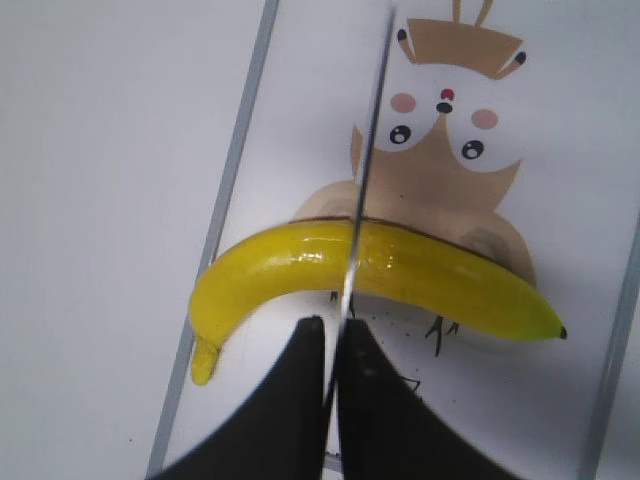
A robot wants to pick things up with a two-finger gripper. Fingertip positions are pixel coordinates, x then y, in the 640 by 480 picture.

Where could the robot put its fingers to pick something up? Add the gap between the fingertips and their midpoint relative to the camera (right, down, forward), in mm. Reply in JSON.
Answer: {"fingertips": [[339, 192], [361, 316]], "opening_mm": 66, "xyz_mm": [14, 15, 255]}

